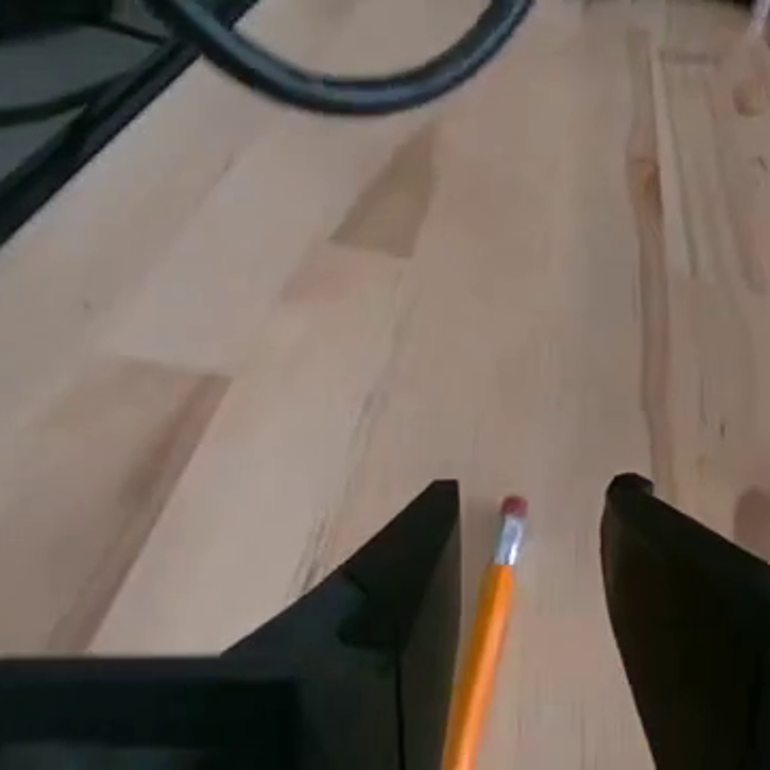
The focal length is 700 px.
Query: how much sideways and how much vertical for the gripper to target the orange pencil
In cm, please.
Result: 1.1 left, 5.8 down
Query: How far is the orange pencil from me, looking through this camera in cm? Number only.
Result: 14.8
